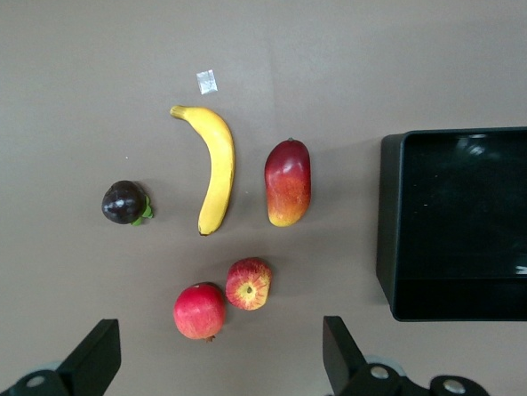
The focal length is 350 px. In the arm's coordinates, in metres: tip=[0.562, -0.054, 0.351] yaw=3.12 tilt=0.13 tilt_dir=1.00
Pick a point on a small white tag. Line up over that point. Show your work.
Small white tag: pixel (207, 83)
Going straight down, the gripper lands at: (254, 189)
Error right in the image ≈ -0.064 m
Error up in the image ≈ 0.153 m
Image right, in the arm's axes = (cos(yaw), sin(yaw)) = (cos(3.12), sin(3.12)) = (-1.000, 0.022)
Image up, in the arm's axes = (-sin(yaw), cos(yaw)) = (-0.022, -1.000)
Move = error right × image right + error up × image up = -0.064 × (-1.000, 0.022) + 0.153 × (-0.022, -1.000) = (0.061, -0.154) m
Target = tip + move = (0.562, -0.054) + (0.061, -0.154) = (0.623, -0.208) m
Distance to move = √(0.061² + (-0.154)²) = 0.166 m
Lined up to begin with (within 0.02 m)? 0.166 ≥ 0.02, so no
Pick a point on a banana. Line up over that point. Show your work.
Banana: pixel (216, 168)
Going straight down, the gripper lands at: (254, 189)
Error right in the image ≈ -0.051 m
Error up in the image ≈ 0.036 m
Image right, in the arm's axes = (cos(yaw), sin(yaw)) = (cos(3.12), sin(3.12)) = (-1.000, 0.022)
Image up, in the arm's axes = (-sin(yaw), cos(yaw)) = (-0.022, -1.000)
Move = error right × image right + error up × image up = -0.051 × (-1.000, 0.022) + 0.036 × (-0.022, -1.000) = (0.050, -0.037) m
Target = tip + move = (0.562, -0.054) + (0.050, -0.037) = (0.612, -0.091) m
Distance to move = √(0.050² + (-0.037)²) = 0.062 m
Lined up to begin with (within 0.02 m)? 0.062 ≥ 0.02, so no
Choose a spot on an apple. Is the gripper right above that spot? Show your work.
Apple: pixel (249, 283)
Going straight down, the gripper lands at: (254, 189)
Error right in the image ≈ -0.007 m
Error up in the image ≈ -0.120 m
Image right, in the arm's axes = (cos(yaw), sin(yaw)) = (cos(3.12), sin(3.12)) = (-1.000, 0.022)
Image up, in the arm's axes = (-sin(yaw), cos(yaw)) = (-0.022, -1.000)
Move = error right × image right + error up × image up = -0.007 × (-1.000, 0.022) + (-0.120) × (-0.022, -1.000) = (0.010, 0.120) m
Target = tip + move = (0.562, -0.054) + (0.010, 0.120) = (0.572, 0.066) m
Distance to move = √(0.010² + 0.120²) = 0.120 m
Lined up (within 0.02 m)? 0.120 ≥ 0.02, so no
